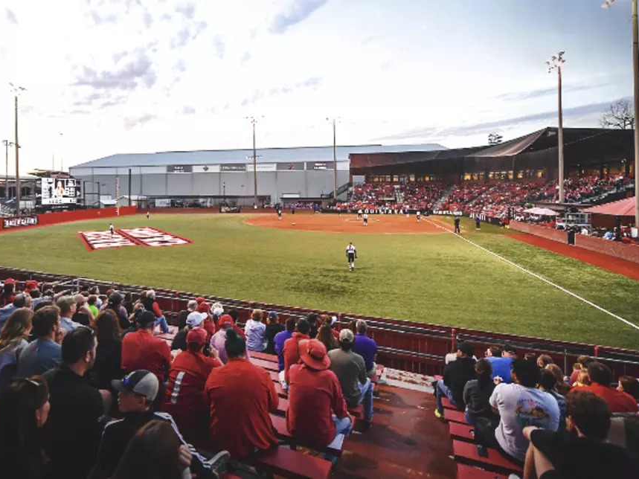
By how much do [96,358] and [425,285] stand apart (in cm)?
1336

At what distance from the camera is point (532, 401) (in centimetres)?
379

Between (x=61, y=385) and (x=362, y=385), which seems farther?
(x=362, y=385)

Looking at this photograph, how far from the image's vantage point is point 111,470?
2737mm

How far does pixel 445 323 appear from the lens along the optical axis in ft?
37.0

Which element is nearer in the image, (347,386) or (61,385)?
(61,385)

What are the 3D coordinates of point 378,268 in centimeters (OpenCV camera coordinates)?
(308, 154, 1953)

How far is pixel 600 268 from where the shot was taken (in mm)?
18873

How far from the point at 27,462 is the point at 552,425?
439cm

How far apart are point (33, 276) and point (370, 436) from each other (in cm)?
1561

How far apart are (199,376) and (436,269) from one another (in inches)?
654

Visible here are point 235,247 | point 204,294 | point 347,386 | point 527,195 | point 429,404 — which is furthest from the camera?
point 527,195

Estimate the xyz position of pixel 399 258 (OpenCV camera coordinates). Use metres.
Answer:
(4.82, 1.14, 22.34)

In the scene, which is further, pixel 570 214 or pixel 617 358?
pixel 570 214

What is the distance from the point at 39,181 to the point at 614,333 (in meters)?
98.1

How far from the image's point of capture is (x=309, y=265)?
20.6 meters

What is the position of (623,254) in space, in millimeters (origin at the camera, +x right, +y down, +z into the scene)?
(16996, 815, 20393)

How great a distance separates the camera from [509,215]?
1785 inches

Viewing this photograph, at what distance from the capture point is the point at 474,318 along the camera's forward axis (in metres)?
11.7

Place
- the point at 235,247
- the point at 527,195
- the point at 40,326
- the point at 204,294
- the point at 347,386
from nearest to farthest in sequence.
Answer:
the point at 40,326 → the point at 347,386 → the point at 204,294 → the point at 235,247 → the point at 527,195

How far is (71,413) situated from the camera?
2.97 m

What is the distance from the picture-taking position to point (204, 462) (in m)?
3.00

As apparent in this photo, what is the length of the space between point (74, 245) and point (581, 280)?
32.2m
